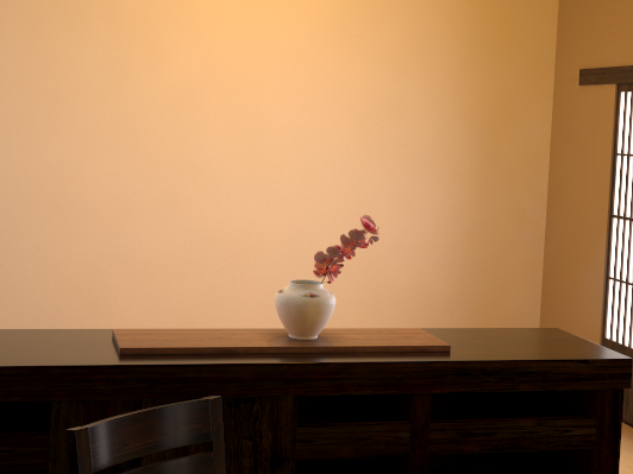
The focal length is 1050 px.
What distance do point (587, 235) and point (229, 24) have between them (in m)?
2.62

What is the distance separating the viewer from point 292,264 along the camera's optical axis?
677cm

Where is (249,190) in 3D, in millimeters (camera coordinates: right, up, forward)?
(-422, 293, 6640)

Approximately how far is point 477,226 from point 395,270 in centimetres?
64

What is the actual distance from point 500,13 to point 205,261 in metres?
2.56

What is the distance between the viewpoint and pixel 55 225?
250 inches

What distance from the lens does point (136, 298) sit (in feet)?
21.4

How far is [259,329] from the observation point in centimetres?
335

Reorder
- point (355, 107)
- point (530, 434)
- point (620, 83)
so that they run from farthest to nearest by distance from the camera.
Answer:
point (355, 107) > point (620, 83) > point (530, 434)

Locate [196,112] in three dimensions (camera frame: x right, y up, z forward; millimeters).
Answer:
(-738, 772, 6495)

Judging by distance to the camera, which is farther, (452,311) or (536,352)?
(452,311)

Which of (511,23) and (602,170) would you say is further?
(511,23)

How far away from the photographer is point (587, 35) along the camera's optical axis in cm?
668

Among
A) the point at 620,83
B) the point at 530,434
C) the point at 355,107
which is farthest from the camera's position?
the point at 355,107

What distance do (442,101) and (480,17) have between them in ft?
2.05

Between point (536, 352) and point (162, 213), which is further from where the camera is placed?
point (162, 213)

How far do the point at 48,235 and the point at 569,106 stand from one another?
343 centimetres

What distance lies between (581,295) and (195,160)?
2588 mm

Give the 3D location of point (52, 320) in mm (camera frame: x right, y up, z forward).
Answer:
(-1576, -493, 6420)

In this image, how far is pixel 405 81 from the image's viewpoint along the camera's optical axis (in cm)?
683

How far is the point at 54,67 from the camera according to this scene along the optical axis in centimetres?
624

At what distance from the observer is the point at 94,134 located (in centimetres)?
635

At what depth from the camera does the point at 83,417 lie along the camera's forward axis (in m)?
2.89
